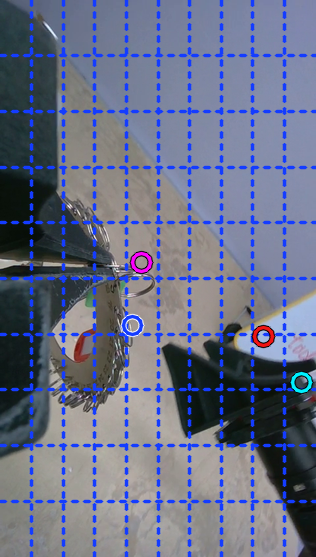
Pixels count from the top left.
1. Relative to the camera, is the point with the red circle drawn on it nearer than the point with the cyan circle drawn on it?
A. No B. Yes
A. No
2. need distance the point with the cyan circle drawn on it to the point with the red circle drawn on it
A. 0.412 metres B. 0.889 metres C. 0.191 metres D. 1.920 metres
A. 0.412 metres
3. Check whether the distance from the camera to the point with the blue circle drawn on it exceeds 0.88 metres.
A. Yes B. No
B. No
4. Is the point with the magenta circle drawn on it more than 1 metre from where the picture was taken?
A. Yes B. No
B. No
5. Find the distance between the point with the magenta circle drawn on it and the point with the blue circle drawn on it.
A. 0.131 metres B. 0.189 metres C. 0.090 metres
A. 0.131 metres
